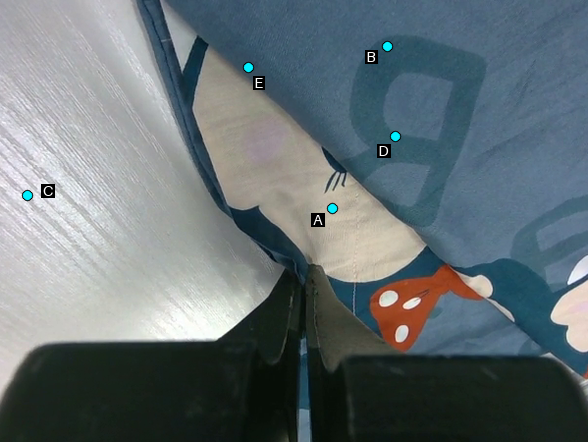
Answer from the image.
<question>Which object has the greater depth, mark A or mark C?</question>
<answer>mark A</answer>
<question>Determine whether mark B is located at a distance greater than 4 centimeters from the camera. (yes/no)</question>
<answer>yes</answer>
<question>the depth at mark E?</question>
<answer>~9.5 centimeters</answer>
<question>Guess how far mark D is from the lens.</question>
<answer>~11.7 centimeters</answer>
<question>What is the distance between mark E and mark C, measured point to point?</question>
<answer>~6.5 centimeters</answer>
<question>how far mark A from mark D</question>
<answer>~3.2 centimeters</answer>
